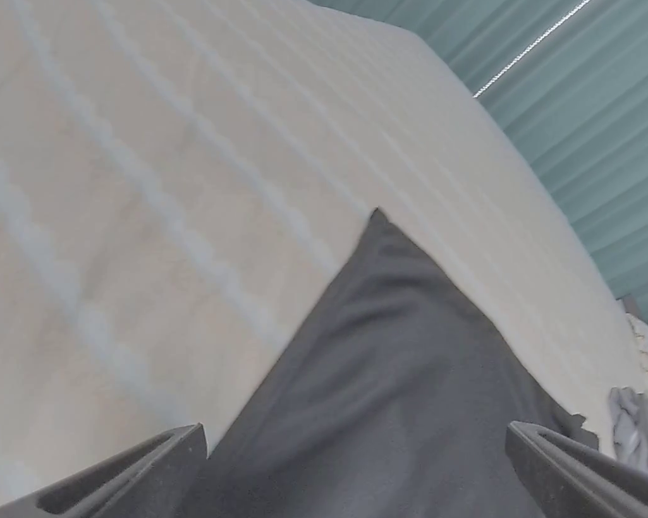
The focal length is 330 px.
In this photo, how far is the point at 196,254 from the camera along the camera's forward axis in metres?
0.20

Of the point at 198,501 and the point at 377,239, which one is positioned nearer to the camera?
the point at 198,501

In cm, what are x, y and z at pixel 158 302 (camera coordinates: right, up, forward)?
(-9.2, -2.3, 17.1)

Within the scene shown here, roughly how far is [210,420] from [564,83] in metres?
1.64

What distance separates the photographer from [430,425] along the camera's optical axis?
220 mm

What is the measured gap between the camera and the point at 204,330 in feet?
0.59

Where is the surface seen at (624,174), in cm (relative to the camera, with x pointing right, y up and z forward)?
(132.8, 39.8, 108.5)

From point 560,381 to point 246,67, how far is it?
1.925ft

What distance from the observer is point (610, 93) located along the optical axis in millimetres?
975

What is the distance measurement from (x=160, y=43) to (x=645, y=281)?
6.767 ft

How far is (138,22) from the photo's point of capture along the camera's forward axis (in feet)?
0.87

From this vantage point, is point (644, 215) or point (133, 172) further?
point (644, 215)

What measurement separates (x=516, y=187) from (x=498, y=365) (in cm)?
60.2

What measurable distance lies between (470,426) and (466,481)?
48mm

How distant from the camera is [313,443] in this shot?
172 mm

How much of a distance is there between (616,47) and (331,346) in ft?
5.33

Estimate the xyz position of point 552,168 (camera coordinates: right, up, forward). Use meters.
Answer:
(1.042, 0.433, 1.271)

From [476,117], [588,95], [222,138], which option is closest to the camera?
[222,138]

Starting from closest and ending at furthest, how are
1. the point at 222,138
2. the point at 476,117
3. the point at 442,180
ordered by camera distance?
the point at 222,138, the point at 442,180, the point at 476,117

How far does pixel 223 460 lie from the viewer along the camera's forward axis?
0.478 ft

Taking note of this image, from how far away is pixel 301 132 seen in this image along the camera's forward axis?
317 mm

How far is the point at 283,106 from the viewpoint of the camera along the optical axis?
32.3 cm
